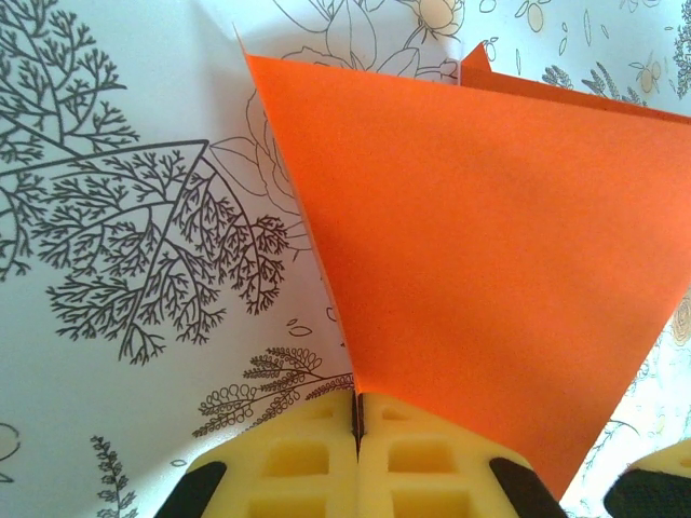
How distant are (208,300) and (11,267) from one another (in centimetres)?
3.5

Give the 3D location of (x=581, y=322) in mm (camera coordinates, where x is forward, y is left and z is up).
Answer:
(93, -52, -14)

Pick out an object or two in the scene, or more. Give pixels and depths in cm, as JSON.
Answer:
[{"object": "wide orange wing", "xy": [486, 249], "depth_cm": 8.8}]

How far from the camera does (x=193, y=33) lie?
8.6cm

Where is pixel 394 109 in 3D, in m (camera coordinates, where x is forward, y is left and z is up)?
(0.081, -0.009, 0.029)

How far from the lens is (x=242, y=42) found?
91 mm

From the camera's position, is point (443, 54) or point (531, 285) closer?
point (531, 285)

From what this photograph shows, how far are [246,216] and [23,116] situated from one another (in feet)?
0.142

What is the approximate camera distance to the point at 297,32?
3.87 inches

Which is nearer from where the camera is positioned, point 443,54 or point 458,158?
point 458,158

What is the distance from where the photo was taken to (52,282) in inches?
3.01

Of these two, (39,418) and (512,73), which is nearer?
(39,418)

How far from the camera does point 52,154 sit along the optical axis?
0.245 ft

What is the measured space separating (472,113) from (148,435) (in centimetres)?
9.3

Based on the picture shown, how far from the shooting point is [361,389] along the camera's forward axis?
4.04 inches

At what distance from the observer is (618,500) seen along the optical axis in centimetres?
10.3

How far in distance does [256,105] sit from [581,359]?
0.310ft

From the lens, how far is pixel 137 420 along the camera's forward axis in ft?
0.284
